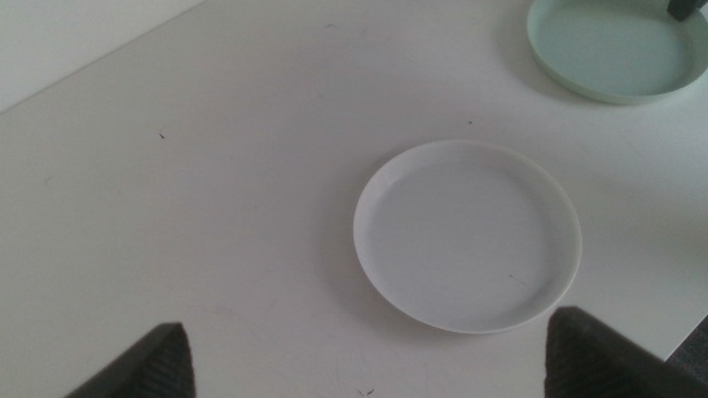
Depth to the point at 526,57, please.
64.2 cm
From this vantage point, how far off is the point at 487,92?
61.5 cm
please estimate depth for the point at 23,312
49.1 cm
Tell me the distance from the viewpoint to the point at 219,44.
68.7 cm
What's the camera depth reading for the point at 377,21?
70.2 cm
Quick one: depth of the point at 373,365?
45.1 cm
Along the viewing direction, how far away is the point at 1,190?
56.6 cm
